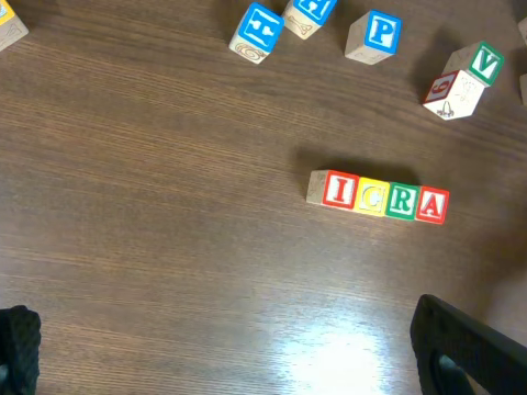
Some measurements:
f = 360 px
**Question:** how wide the cube at 457,89 is in centimetres? Roughly is fine.
**Answer:** approx. 4 cm

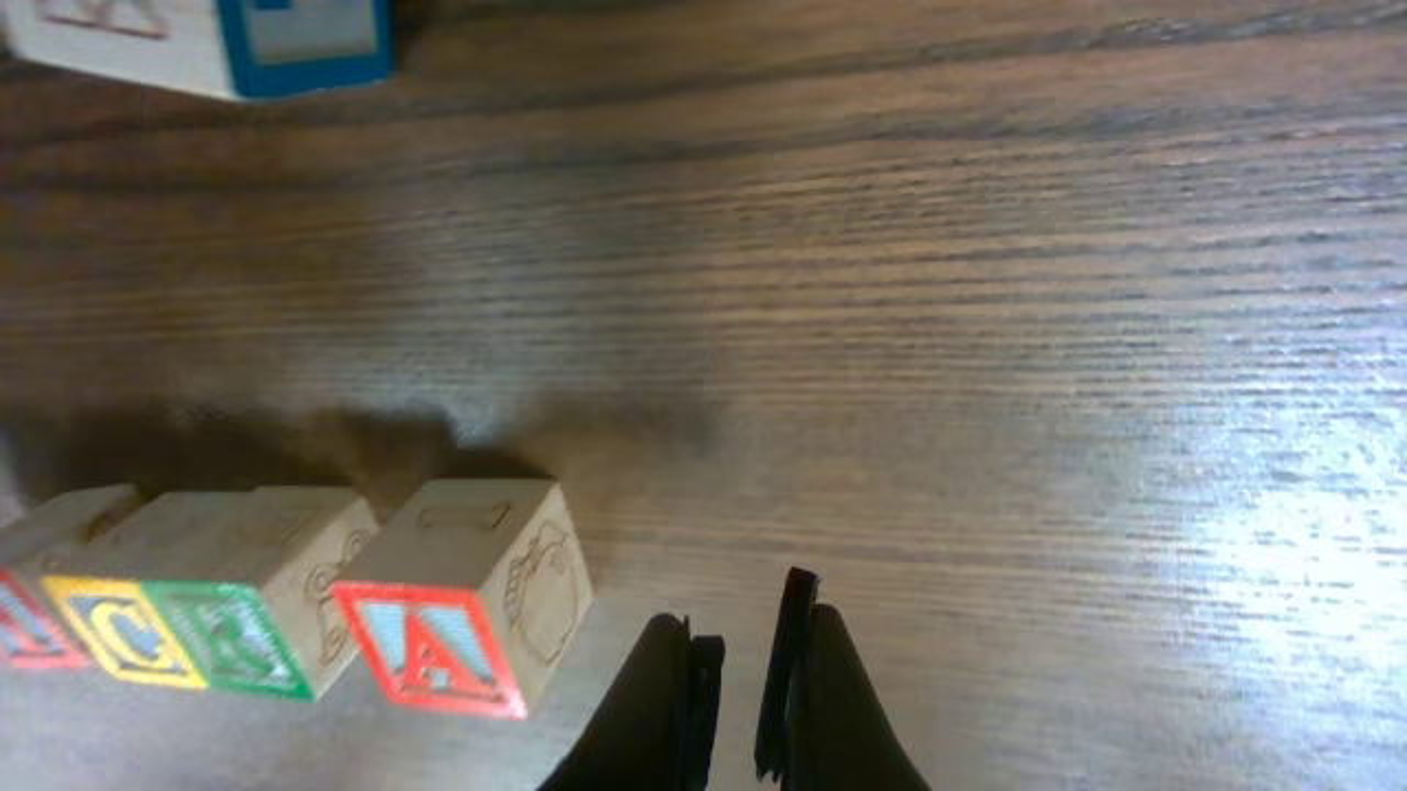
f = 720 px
**Question:** how wide the block at 462,592 is in centimetres? Roughly is fine.
**Answer:** approx. 5 cm

